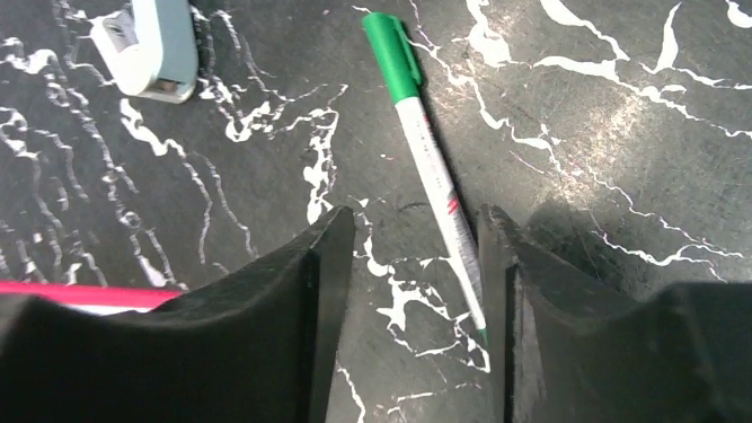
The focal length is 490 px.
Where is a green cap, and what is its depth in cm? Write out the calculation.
Position in the image: (381, 24)
Edge pixels: (377, 13), (410, 96)
Size in pixels = sqrt((410 - 377)**2 + (96 - 13)**2) = 89 px
Actual size ~ 3.8 cm
Distance = focal length * actual size / size in pixels = 490 * 3.8 / 89 = 20.9 cm
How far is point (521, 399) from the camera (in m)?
0.076
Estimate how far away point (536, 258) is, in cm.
9.7
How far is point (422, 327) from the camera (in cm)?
19.6
